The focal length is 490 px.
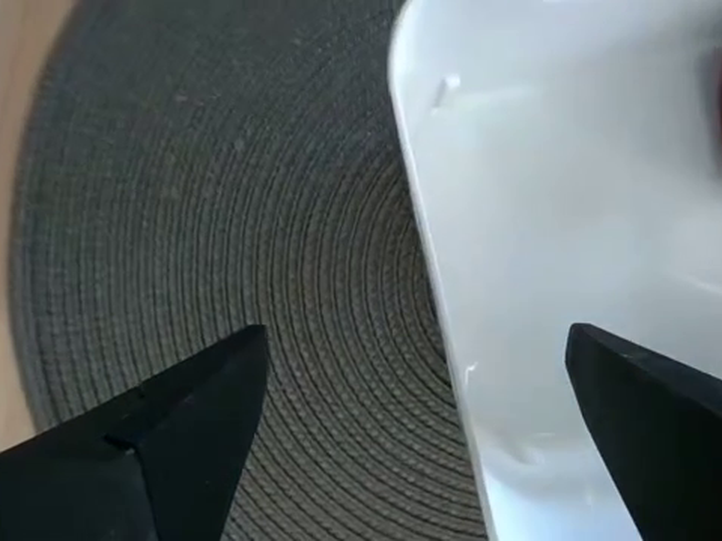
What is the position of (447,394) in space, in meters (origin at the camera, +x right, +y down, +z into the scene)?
(0.032, 0.045, 0.177)

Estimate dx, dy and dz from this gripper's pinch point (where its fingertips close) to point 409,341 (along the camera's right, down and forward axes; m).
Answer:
(0.002, 0.007, 0.068)

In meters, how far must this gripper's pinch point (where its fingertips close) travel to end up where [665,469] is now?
0.048

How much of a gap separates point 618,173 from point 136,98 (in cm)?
17.5

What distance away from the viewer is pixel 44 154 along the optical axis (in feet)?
0.584

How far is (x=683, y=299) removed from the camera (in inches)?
6.77

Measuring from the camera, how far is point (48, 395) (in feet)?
0.598

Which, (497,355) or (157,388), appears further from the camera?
(497,355)

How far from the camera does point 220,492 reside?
0.083 metres

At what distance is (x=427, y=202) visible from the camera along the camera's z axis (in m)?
0.173

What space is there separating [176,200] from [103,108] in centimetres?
4.1

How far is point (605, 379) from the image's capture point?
0.305ft

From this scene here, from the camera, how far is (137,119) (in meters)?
0.177

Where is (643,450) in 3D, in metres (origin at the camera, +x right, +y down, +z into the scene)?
(0.049, 0.031, 0.082)

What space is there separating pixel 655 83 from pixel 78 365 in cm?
23.3

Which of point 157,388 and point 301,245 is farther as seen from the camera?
point 301,245

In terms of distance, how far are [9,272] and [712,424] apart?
0.694ft

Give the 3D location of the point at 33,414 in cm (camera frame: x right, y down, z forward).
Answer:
(-11.9, 5.3, 18.3)

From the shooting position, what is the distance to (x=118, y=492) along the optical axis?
0.184 ft

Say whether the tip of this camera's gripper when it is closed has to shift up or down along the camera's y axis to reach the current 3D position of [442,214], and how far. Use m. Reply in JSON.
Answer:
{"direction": "up", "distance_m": 0.039}

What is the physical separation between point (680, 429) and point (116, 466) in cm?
7.9

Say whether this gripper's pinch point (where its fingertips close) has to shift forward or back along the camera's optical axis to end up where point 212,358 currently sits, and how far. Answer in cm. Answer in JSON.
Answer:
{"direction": "back", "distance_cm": 2.0}

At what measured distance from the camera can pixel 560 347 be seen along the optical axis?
17.4cm

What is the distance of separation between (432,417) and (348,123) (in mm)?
110
